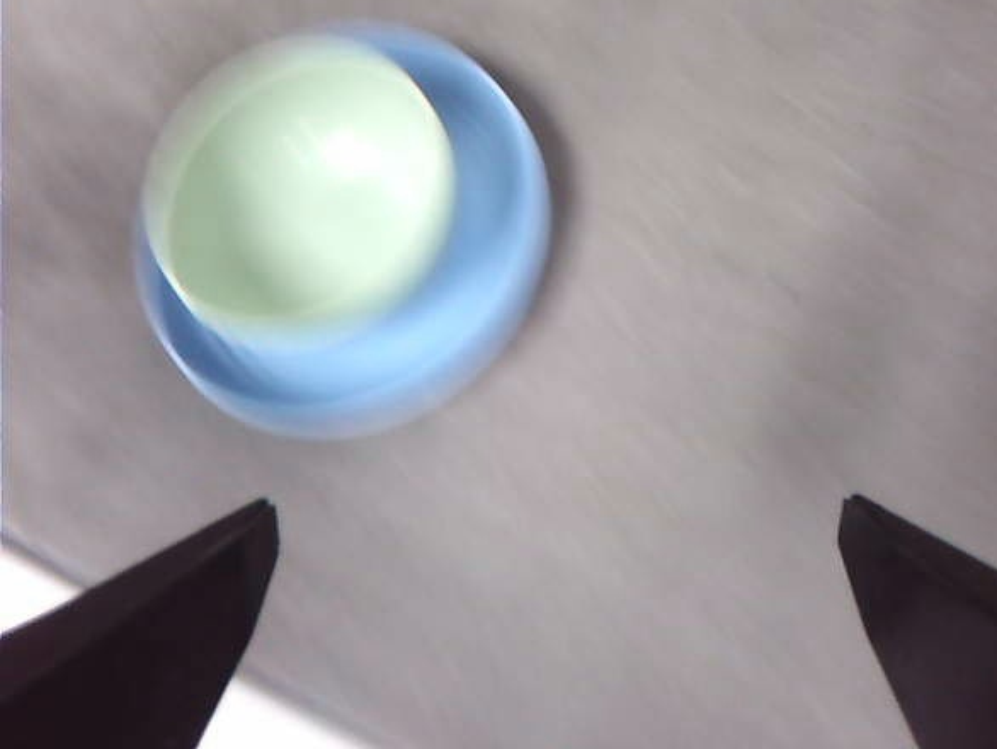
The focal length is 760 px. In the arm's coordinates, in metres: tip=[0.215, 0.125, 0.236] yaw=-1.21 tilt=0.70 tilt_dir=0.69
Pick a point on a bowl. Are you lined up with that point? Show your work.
Bowl: pixel (303, 181)
Going straight down, the gripper lands at: (689, 550)
Gap right in the picture ≈ -0.186 m
Gap up in the picture ≈ 0.180 m
Picture right, in the arm's axes = (cos(yaw), sin(yaw)) = (cos(-1.21), sin(-1.21)) = (0.353, -0.936)
Picture up, in the arm's axes = (-sin(yaw), cos(yaw)) = (0.936, 0.353)
Move = gap right * picture right + gap up * picture up = -0.186 * (0.353, -0.936) + 0.180 * (0.936, 0.353) = (0.103, 0.238) m
New position = tip + move = (0.215, 0.125) + (0.103, 0.238) = (0.318, 0.363) m
Distance to move = sqrt(0.103^2 + 0.238^2) = 0.259 m
Lined up (within 0.02 m)? 0.259 >= 0.02, so no
